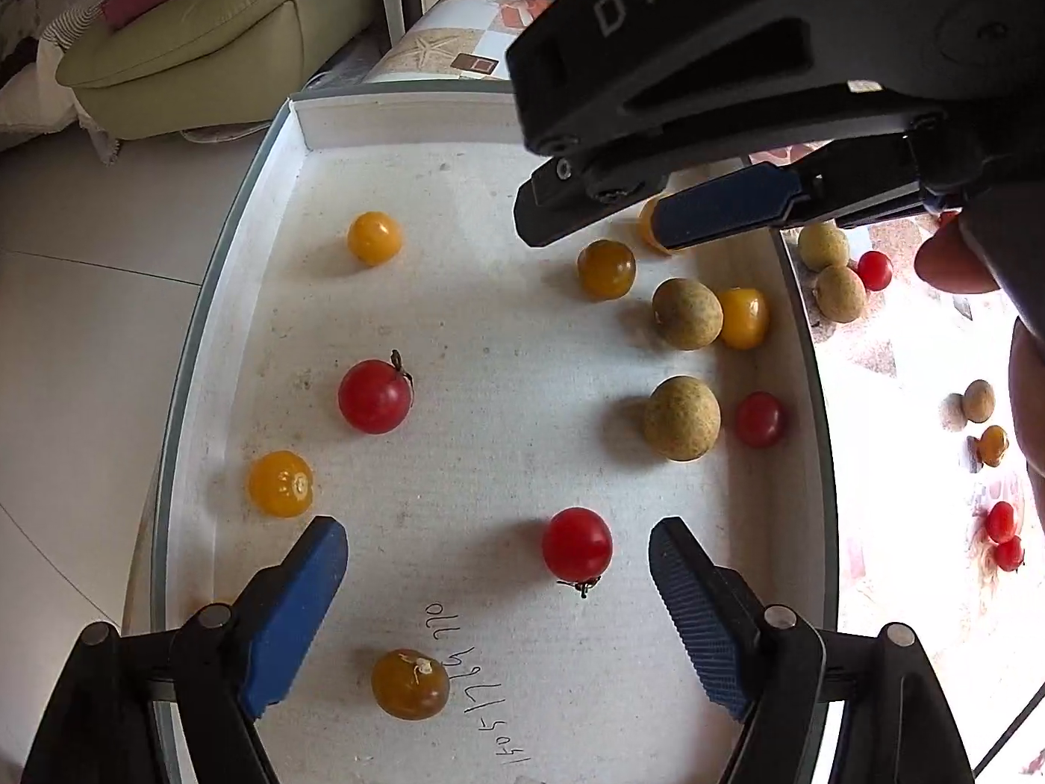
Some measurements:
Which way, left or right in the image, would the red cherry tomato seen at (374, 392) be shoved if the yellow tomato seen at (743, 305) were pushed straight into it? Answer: left
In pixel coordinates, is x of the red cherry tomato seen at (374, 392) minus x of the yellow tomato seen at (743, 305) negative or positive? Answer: negative
